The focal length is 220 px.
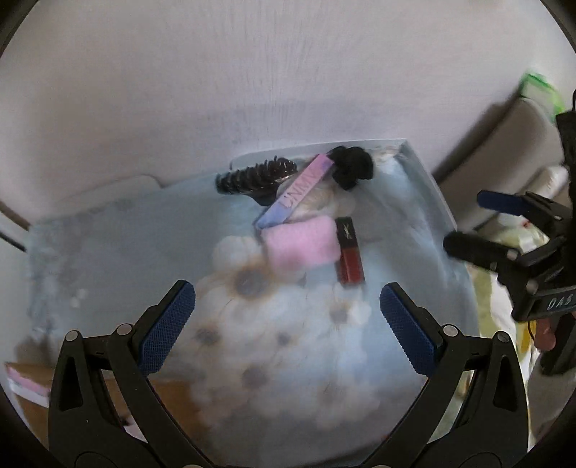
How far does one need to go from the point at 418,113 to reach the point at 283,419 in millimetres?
430

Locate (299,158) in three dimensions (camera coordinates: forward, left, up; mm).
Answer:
(288, -18, 97)

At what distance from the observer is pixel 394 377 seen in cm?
18.8

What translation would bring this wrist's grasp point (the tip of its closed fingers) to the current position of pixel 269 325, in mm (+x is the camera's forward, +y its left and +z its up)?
(74, 16, -59)

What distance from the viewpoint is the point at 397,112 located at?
0.833 ft

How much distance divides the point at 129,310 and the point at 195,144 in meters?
0.21

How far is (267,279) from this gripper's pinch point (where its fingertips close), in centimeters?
9.6

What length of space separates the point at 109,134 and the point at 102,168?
55 mm

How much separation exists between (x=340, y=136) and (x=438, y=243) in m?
0.21

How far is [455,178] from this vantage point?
39.4 cm

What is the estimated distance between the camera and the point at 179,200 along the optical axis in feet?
0.82

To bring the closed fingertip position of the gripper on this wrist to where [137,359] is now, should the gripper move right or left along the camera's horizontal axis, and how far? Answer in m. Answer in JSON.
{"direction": "left", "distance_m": 0.051}

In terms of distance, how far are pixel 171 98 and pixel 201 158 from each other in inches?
3.73

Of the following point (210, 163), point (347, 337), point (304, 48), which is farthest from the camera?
point (210, 163)

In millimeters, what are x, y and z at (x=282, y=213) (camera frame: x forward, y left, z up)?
(248, 5, 19)

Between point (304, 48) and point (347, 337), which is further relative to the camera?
point (347, 337)

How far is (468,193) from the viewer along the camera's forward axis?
35.8 centimetres

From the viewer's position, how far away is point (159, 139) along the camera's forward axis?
0.20 m

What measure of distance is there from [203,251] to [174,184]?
0.11 m

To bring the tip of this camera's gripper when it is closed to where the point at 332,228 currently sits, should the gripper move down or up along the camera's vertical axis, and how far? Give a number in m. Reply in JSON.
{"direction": "up", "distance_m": 0.037}

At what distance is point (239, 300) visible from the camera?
0.21 m

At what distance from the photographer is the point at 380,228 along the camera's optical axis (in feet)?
0.85

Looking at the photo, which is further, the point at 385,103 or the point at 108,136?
the point at 385,103

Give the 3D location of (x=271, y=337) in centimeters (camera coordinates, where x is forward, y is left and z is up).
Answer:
(19.9, 1.4, -10.5)

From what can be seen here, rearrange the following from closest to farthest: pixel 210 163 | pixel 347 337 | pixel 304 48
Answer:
1. pixel 304 48
2. pixel 347 337
3. pixel 210 163

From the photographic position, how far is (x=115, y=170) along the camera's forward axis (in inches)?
8.20
